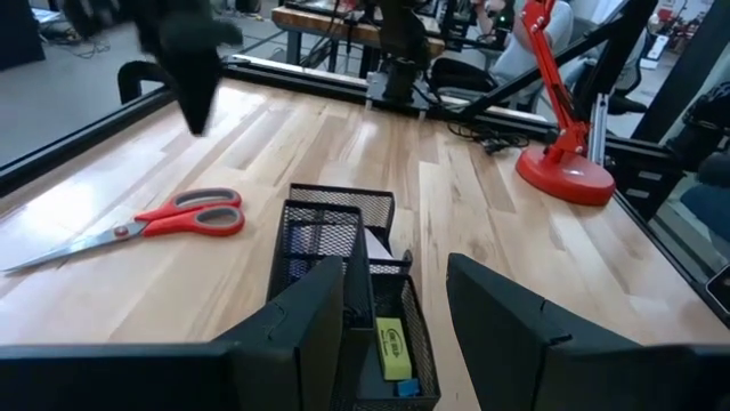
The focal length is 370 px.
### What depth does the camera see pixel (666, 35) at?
Roughly 133.5 inches

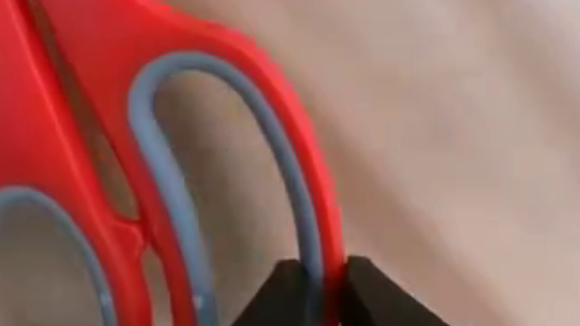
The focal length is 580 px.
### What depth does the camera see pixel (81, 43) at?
Roughly 3.7 inches

